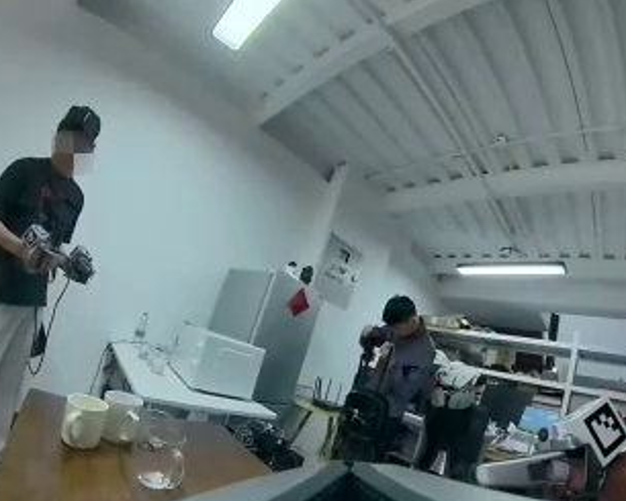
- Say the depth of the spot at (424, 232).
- ~3.75 m.
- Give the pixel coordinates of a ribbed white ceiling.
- (551, 56)
